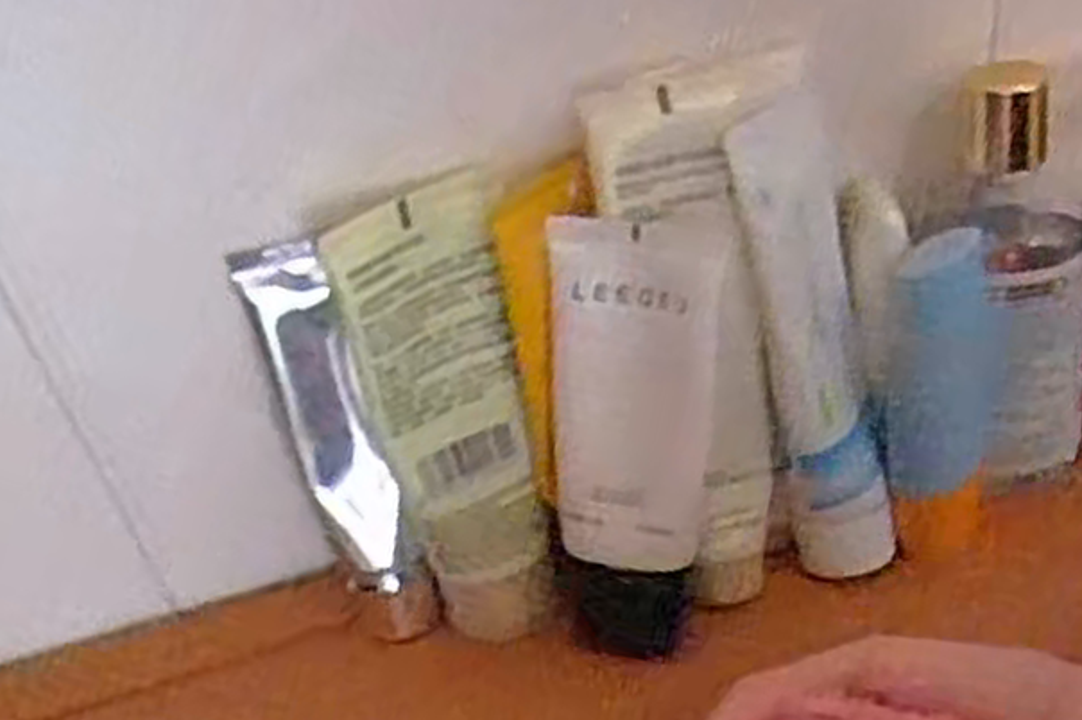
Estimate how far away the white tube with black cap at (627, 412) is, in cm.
42.8
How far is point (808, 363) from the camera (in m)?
0.422
